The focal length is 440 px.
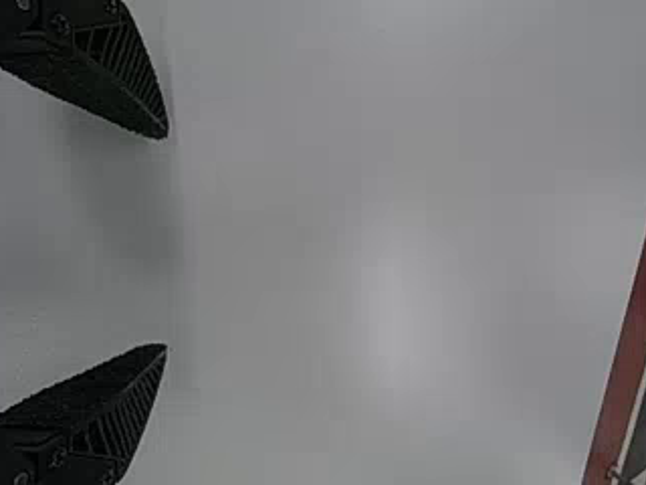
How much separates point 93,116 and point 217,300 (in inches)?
3.93

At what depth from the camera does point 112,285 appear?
0.196 m

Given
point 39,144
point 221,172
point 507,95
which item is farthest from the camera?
point 507,95

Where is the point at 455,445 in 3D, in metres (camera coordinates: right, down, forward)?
(0.114, 0.174, 0.371)

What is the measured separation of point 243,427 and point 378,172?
0.166 m

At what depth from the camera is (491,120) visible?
0.278 meters

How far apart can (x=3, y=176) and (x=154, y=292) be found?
0.075 meters

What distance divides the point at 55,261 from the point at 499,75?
26.3cm

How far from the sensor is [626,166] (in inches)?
14.76

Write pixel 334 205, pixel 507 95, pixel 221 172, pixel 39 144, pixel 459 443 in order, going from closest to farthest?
pixel 39 144, pixel 221 172, pixel 334 205, pixel 507 95, pixel 459 443

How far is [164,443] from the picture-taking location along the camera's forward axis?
0.763ft

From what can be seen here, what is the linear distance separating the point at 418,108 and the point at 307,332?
144 millimetres

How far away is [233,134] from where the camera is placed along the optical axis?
202 mm

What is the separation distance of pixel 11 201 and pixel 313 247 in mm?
136

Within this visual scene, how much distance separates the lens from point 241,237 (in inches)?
8.61

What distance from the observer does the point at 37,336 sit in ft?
0.614

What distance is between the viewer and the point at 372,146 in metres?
0.240

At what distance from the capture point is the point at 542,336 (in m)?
0.389

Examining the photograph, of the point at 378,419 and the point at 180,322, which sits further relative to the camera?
the point at 378,419

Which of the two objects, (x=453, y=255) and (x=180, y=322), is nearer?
(x=180, y=322)

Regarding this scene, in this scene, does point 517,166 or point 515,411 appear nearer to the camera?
point 517,166

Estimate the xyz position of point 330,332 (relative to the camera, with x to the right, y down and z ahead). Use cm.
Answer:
(0.4, 5.4, 26.5)

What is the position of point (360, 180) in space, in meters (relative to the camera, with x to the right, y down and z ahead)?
(0.021, -0.034, 0.243)
